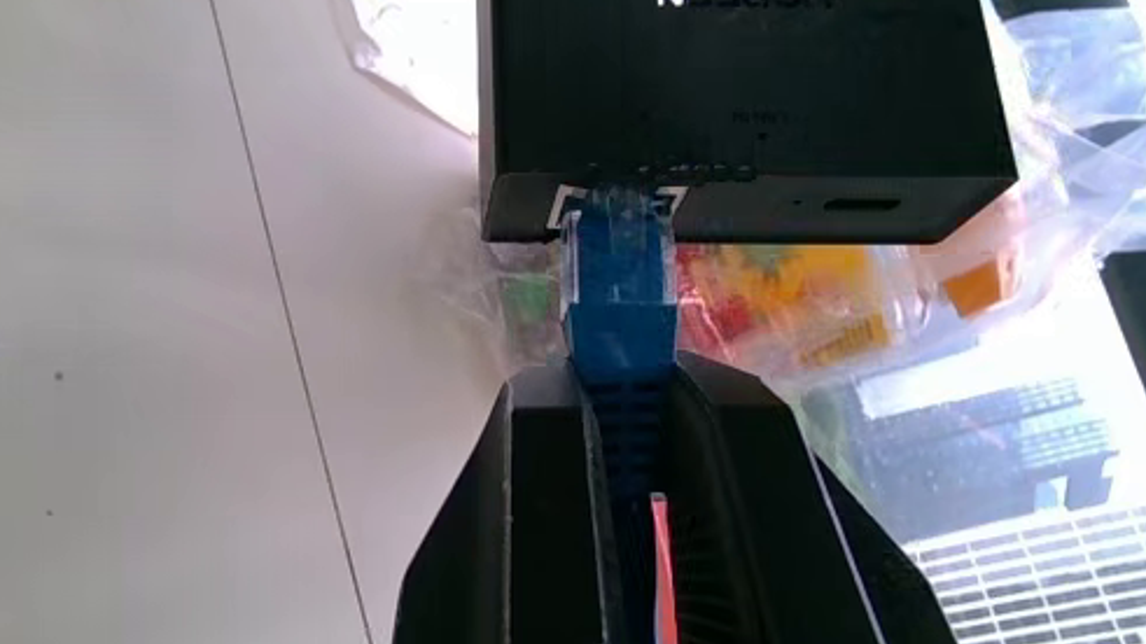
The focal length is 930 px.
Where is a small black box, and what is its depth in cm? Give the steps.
Pixel: (717, 24)
Endpoints: (481, 40), (988, 40)
Size in the image = 988 - 481 = 507 px
Physical size ≈ 5.3 cm
Depth = focal length * physical size / size in the image = 930 * 5.3 / 507 = 9.7 cm
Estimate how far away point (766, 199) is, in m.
0.096
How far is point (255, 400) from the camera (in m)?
0.242
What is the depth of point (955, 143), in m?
0.093
